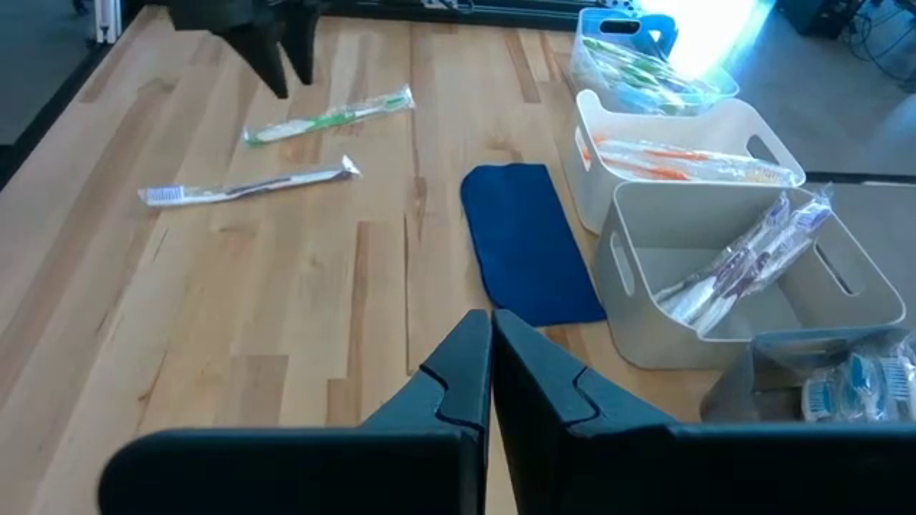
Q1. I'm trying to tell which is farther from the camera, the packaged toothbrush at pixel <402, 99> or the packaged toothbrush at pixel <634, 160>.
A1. the packaged toothbrush at pixel <402, 99>

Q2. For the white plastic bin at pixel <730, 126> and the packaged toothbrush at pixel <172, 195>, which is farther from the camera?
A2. the white plastic bin

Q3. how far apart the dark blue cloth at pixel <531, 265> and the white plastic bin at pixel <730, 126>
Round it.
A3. 11 inches

